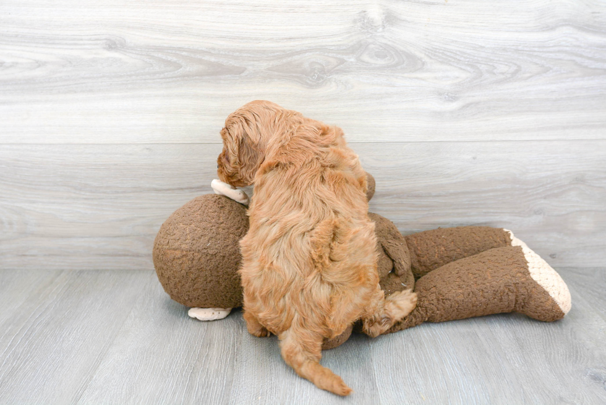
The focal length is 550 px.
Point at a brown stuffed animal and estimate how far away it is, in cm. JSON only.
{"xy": [401, 261], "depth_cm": 71.8}
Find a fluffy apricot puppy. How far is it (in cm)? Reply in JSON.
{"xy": [306, 237], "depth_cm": 59.6}
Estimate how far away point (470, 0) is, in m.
0.745
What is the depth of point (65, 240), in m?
0.853
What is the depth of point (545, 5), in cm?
74.8
